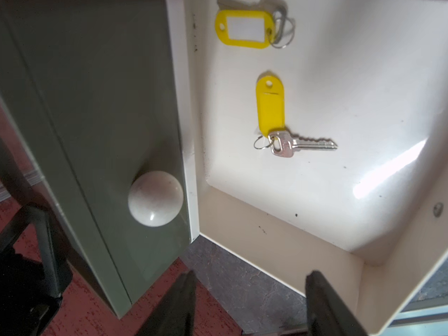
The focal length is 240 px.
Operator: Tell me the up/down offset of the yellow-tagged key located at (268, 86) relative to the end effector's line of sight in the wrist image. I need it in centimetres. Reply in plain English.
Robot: In the end effector frame, the vertical misalignment between the approach axis and the yellow-tagged key located at (268, 86) is 5 cm up.
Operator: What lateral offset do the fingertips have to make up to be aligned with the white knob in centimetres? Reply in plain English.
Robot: Measured sideways from the fingers, the position of the white knob is 5 cm left.
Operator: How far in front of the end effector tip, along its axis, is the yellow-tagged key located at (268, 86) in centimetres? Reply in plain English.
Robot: Along where the gripper points, the separation between its tips and the yellow-tagged key located at (268, 86) is 12 cm.
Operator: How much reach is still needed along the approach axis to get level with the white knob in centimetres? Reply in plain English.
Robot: Depth-wise, along the approach, the white knob lies in front of the fingers by 4 cm.
